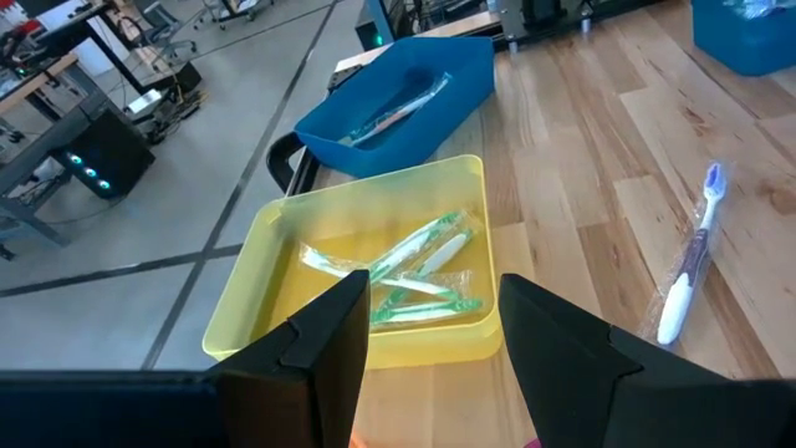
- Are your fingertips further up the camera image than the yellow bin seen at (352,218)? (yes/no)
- No.
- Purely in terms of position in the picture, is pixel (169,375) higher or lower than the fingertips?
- In the picture, pixel (169,375) appears lower than the fingertips.
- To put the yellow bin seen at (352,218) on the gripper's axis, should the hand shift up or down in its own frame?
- For pointing at the yellow bin seen at (352,218), the required vertical shift in the gripper's frame is down.
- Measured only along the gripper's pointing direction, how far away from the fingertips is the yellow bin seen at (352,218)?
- About 0.34 m.
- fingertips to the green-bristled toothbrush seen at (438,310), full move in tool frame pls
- Move 0.02 m right, 0.13 m down and 0.20 m forward.
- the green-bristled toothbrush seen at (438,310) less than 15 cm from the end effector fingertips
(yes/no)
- no
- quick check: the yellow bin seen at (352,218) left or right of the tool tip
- Looks like left.
